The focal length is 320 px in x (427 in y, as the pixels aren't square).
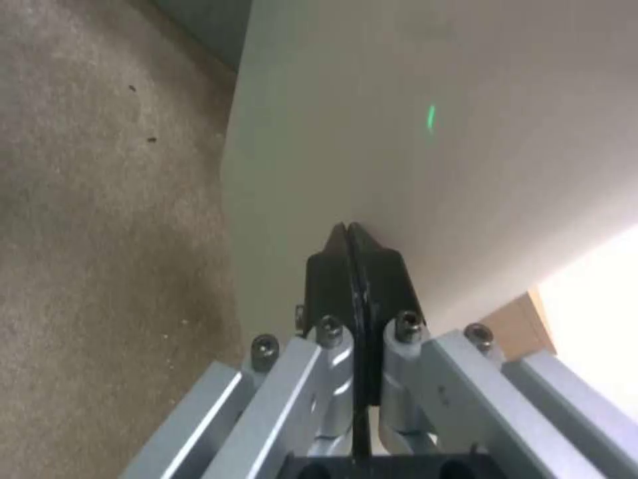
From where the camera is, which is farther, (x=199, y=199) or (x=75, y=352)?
(x=199, y=199)

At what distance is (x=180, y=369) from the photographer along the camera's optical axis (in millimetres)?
492

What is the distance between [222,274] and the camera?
60.6 centimetres

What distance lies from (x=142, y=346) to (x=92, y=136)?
25.3 cm

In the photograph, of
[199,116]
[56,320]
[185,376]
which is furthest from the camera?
[199,116]

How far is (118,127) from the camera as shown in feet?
1.72

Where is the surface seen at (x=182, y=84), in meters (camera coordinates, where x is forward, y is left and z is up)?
(0.649, 0.277, 0.235)

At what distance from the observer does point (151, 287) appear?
0.49m

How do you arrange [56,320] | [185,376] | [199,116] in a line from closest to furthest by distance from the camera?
[56,320], [185,376], [199,116]

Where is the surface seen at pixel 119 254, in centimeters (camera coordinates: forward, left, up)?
(47.0, 29.3, -1.8)

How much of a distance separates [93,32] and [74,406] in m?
0.45

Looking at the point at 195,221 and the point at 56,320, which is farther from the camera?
the point at 195,221

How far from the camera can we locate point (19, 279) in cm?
38.0

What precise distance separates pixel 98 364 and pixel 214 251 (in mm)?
236

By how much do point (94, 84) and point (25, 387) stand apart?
1.140ft

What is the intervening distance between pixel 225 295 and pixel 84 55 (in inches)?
14.65

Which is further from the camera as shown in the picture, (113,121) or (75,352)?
(113,121)

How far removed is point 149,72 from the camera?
1.956 ft

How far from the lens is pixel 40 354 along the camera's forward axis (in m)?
0.38

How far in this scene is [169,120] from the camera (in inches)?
23.73

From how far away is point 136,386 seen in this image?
43.7cm

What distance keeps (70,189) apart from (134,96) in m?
0.18

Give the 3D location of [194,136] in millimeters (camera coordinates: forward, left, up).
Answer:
(639, 249, 153)
